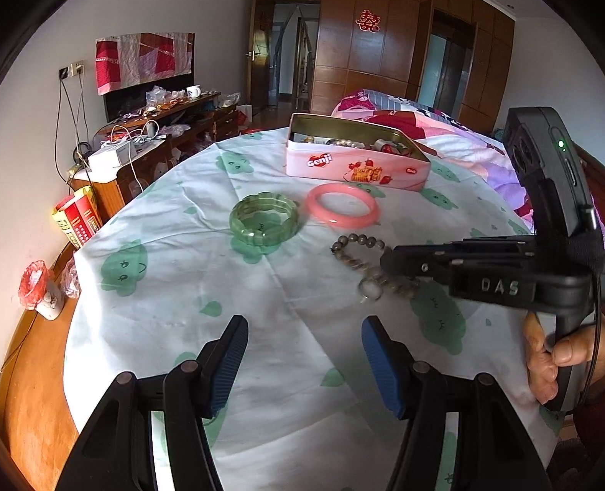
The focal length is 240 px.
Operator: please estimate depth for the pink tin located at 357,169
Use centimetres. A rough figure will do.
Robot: It's roughly 28 cm from the lens.
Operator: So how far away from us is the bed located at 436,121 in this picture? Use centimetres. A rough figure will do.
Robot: About 76 cm.
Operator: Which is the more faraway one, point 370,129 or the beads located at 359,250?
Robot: My answer is point 370,129.
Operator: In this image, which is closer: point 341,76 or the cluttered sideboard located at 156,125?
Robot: I'd say the cluttered sideboard located at 156,125.
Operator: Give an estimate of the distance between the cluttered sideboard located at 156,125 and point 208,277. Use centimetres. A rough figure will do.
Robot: It's about 120 cm.
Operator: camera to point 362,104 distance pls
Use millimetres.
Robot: 1178 mm, roughly.
